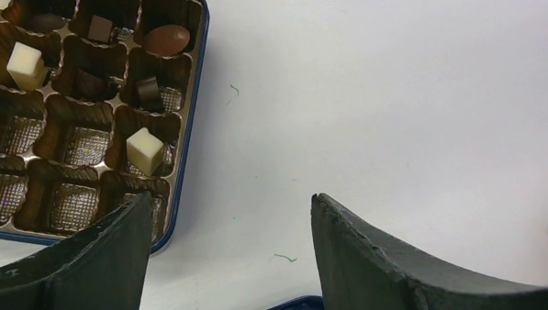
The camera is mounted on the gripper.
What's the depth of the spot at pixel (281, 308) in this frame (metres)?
Approximately 0.276 m.
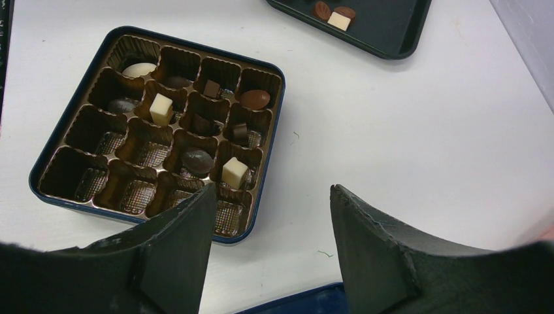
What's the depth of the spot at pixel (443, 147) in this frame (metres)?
Approximately 0.362 m.
